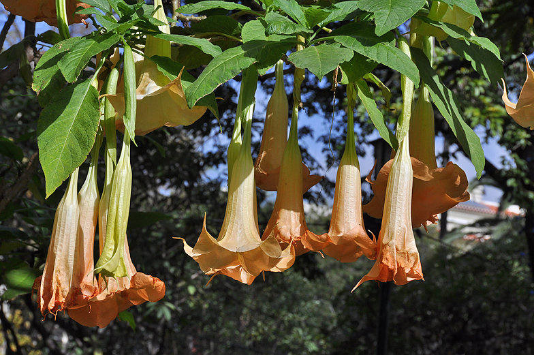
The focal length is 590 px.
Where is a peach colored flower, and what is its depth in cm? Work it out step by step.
Location: (240, 229)
Endpoints: (237, 279), (249, 106)
Apparent size = √((249 − 237)² + (279 − 106)²) = 173 px
Real size ≈ 19.7 cm
Distance from the camera = focal length × real size / apparent size = 590 × 19.7 / 173 = 67.2 cm
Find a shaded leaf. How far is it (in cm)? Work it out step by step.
Location: (450, 110)
Endpoints: (413, 48), (483, 169)
Apparent size = √((483 − 413)² + (169 − 48)²) = 140 px
Real size ≈ 17.2 cm
Distance from the camera = focal length × real size / apparent size = 590 × 17.2 / 140 = 72.5 cm
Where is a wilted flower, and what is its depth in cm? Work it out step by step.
Location: (293, 195)
Endpoints: (295, 67), (295, 254)
Apparent size = 254 − 67 = 187 px
Real size ≈ 23.1 cm
Distance from the camera = focal length × real size / apparent size = 590 × 23.1 / 187 = 72.9 cm
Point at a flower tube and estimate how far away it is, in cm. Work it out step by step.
Location: (398, 208)
Endpoints: (394, 280), (404, 39)
Apparent size = √((404 − 394)² + (280 − 39)²) = 241 px
Real size ≈ 27.8 cm
Distance from the camera = focal length × real size / apparent size = 590 × 27.8 / 241 = 68.1 cm
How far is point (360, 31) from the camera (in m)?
0.677
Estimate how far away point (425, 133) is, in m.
0.759
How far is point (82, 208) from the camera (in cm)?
68.1
